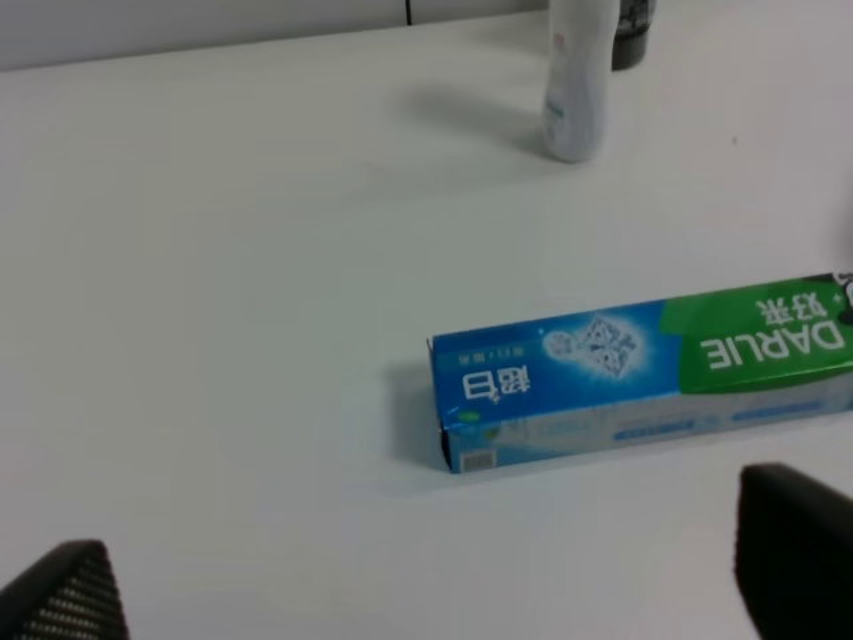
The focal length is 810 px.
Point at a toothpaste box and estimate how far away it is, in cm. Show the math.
Location: (640, 387)
Endpoints: (637, 304), (659, 439)
Apparent size = √((659 - 637)² + (439 - 304)²) = 137 px
Physical size ≈ 6.6 cm
Distance from the camera = focal length · physical size / apparent size = 810 · 6.6 / 137 = 39.0 cm
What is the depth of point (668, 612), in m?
0.347
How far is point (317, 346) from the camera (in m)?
0.453
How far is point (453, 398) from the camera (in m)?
0.373
